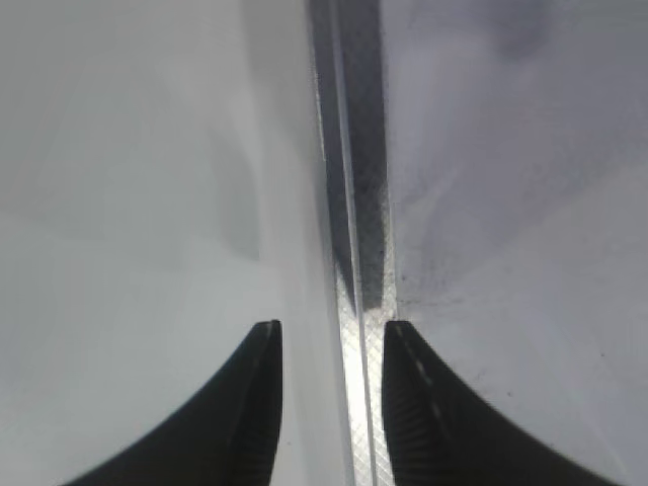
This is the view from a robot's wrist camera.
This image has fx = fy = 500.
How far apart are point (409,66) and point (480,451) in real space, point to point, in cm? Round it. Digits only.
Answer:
9
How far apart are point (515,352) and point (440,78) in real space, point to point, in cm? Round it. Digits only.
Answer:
9
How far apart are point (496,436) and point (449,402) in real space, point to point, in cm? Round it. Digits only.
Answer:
1
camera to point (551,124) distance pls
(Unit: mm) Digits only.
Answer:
131
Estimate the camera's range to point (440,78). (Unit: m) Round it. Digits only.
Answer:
0.13
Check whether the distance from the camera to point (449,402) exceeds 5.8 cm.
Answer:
yes
